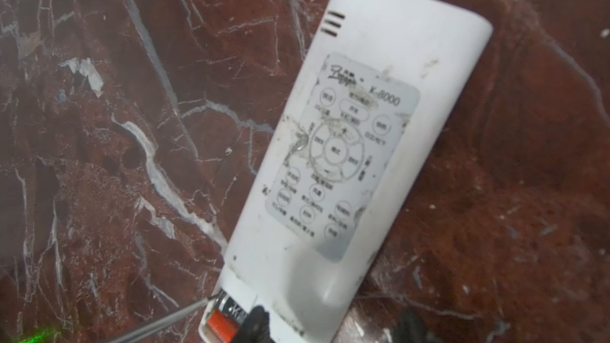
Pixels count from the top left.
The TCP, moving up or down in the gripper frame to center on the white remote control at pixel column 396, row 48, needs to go 7.3 centimeters up.
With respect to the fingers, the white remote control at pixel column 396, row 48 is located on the right.
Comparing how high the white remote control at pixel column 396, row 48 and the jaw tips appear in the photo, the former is higher.
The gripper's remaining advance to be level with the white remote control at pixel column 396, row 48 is 3.5 centimeters.
